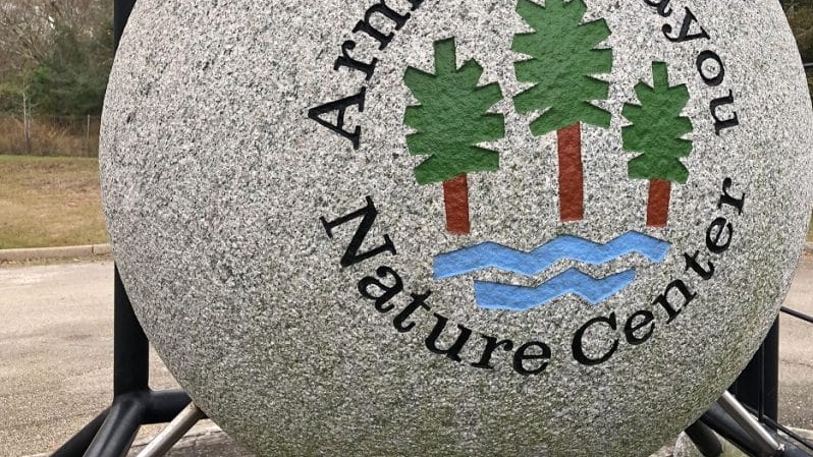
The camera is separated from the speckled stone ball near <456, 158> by 1.22 meters.
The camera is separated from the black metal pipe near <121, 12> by 1.93 meters.
